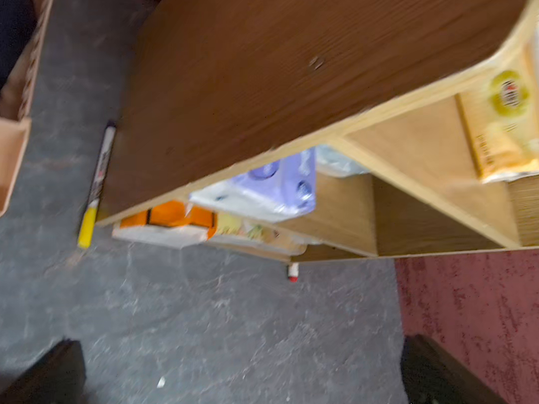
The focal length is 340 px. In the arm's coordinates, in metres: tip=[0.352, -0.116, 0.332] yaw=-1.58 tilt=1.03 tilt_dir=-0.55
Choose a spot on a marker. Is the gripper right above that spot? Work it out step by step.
Marker: at (109, 130)
Spot straight below the gripper: (27, 316)
Offset right in the picture ≈ 0.048 m
Offset up in the picture ≈ 0.196 m
Picture right, in the arm's axes = (cos(yaw), sin(yaw)) = (cos(-1.58), sin(-1.58)) = (-0.009, -1.000)
Picture up, in the arm's axes = (-sin(yaw), cos(yaw)) = (1.000, -0.009)
Move = offset right × picture right + offset up × picture up = 0.048 × (-0.009, -1.000) + 0.196 × (1.000, -0.009) = (0.196, -0.050) m
New position = tip + move = (0.352, -0.116) + (0.196, -0.050) = (0.548, -0.166) m
Length of the move = √(0.196² + (-0.050)²) = 0.202 m
Lined up (within 0.02 m)? 0.202 ≥ 0.02, so no
